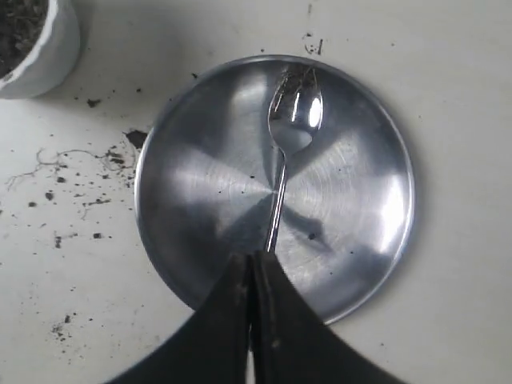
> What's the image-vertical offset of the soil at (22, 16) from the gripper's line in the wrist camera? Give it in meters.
up by 0.079
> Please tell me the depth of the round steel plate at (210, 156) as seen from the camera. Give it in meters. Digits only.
0.296
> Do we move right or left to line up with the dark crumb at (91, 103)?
left
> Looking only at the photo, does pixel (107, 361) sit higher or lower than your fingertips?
lower
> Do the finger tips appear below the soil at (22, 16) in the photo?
yes
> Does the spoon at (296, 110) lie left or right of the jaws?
right
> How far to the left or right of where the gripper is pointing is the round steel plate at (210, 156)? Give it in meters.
left by 0.031
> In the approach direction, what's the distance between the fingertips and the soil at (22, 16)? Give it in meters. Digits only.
0.207
